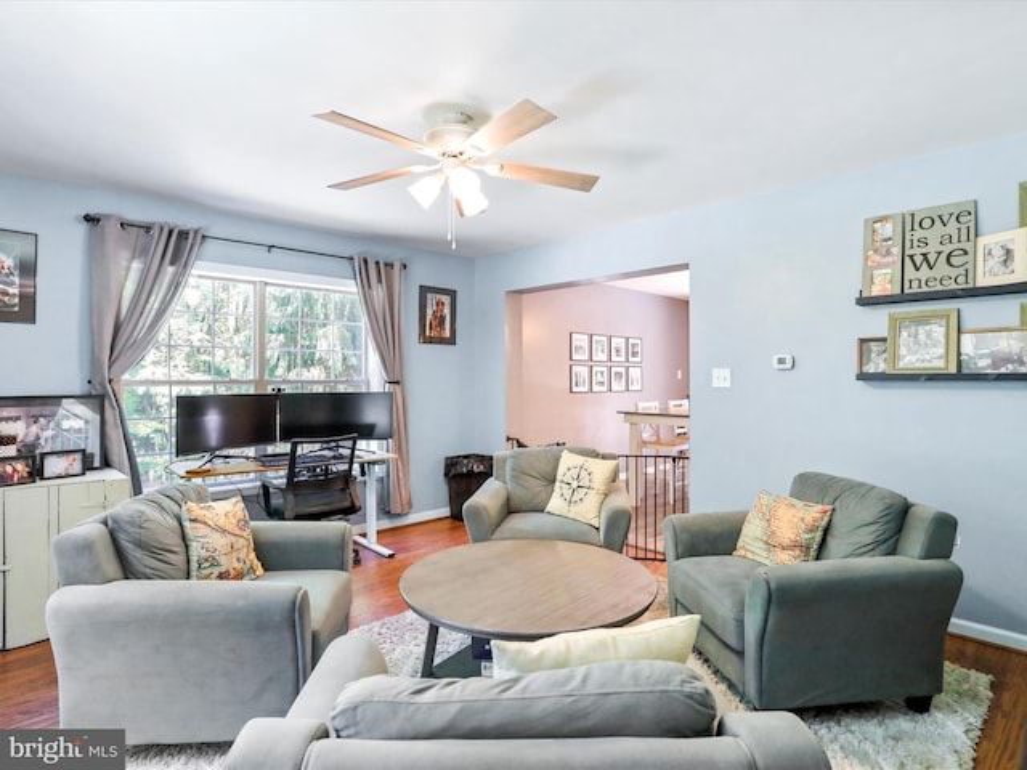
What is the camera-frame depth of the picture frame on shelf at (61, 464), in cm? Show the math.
Opposite edges: (37, 466), (86, 462)
True size parallel to the image plane ≈ 27.7 cm
Size in pixels = sqrt((86 - 37)^2 + (466 - 462)^2) = 49 px
Focal length ≈ 560 px
Distance = focal length * true size / size in pixels = 560 * 27.7 / 49 = 316.6 cm
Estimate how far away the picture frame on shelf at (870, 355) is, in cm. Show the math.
Opposite edges: (871, 337), (871, 374)
True size parallel to the image plane ≈ 21.0 cm
Size in pixels = 374 - 337 = 37 px
Distance = focal length * true size / size in pixels = 560 * 21.0 / 37 = 317.8 cm
